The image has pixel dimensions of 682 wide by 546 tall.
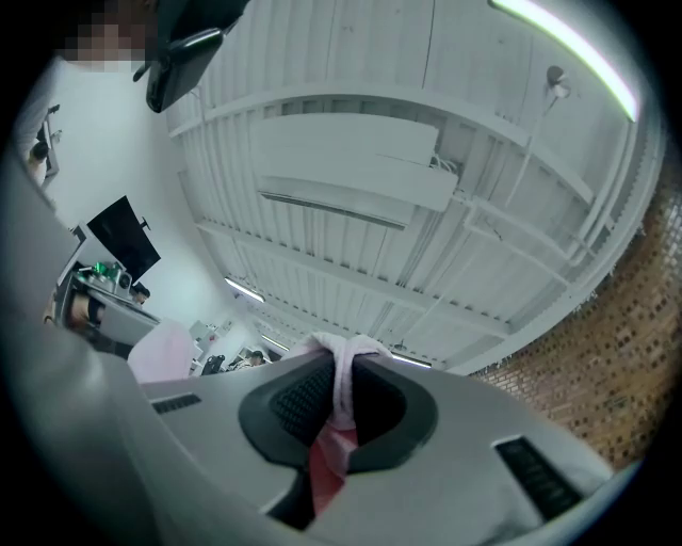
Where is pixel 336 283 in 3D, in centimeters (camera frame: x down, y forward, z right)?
(19.5, 229.0, -8.3)

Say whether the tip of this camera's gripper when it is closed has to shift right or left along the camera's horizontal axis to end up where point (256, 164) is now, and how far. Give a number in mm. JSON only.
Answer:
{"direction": "left", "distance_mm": 719}

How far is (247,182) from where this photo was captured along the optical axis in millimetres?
1683

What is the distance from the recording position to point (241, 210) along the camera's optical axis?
205.1 centimetres

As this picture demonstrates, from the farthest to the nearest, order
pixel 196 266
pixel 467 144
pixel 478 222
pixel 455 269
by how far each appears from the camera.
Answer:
1. pixel 196 266
2. pixel 455 269
3. pixel 478 222
4. pixel 467 144

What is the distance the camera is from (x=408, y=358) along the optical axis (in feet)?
7.39

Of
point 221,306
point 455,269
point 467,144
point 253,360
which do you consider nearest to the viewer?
point 467,144

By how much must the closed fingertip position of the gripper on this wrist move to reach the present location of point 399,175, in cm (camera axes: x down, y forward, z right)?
(-61.5, 73.9, 34.7)

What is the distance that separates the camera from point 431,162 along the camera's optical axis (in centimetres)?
75.8

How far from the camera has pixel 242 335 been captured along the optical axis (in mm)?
4681

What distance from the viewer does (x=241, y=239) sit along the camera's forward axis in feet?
7.36

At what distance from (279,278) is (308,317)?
1039 millimetres

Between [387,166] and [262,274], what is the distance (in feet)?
9.62

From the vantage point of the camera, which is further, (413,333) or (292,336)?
(292,336)

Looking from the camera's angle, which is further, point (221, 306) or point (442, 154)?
point (221, 306)

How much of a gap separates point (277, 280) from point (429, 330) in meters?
2.77

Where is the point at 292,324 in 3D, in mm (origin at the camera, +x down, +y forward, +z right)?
(1536, 4222, -1377)

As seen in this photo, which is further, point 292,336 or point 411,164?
point 292,336

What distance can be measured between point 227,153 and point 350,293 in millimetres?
2524

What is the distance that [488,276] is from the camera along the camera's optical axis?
1.32m

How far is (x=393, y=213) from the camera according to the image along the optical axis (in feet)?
3.40

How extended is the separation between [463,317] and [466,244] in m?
0.93

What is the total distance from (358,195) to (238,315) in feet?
16.93

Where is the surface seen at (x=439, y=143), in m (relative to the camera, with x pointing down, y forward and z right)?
(-0.894, 0.853, 0.690)

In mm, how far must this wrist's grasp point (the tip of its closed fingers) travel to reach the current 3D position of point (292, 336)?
4971

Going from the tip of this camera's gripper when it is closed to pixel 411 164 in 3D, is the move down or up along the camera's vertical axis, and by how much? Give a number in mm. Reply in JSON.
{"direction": "up", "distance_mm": 654}

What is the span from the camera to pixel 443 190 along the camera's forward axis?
2.608ft
